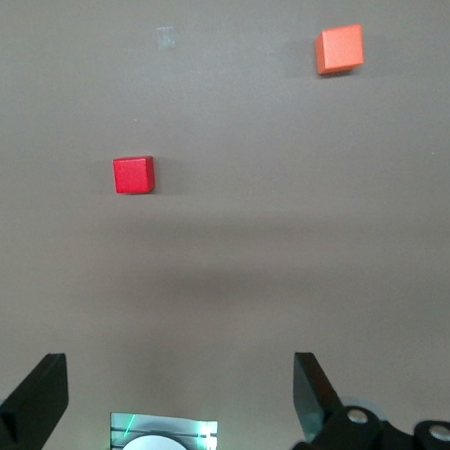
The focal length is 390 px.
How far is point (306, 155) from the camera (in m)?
0.578
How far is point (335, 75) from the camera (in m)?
0.549
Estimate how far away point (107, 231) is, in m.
0.630
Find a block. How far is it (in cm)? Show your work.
Location: (337, 44)
Edges: (336, 27), (342, 71)
Apparent size = √((342 - 336)² + (71 - 27)²) = 44 px
Actual size ≈ 5.6 cm
Depth = focal length × actual size / apparent size = 390 × 5.6 / 44 = 49.6 cm
